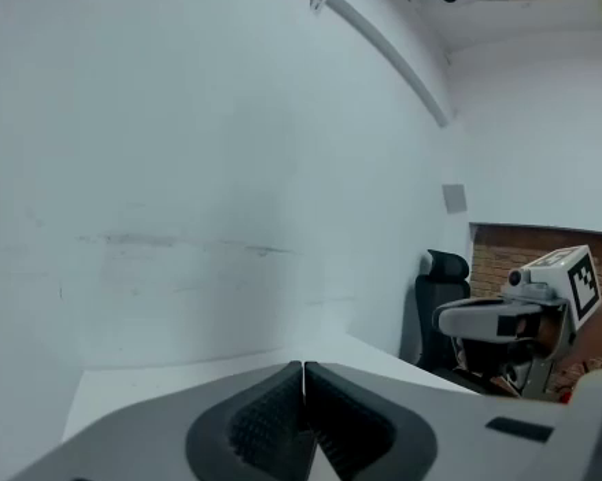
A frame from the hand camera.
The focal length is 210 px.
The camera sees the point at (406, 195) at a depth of 0.931m.
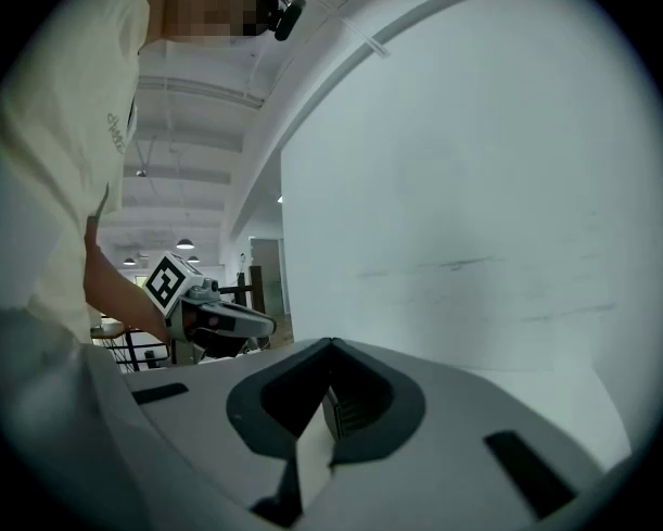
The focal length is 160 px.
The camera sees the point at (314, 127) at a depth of 0.812m.
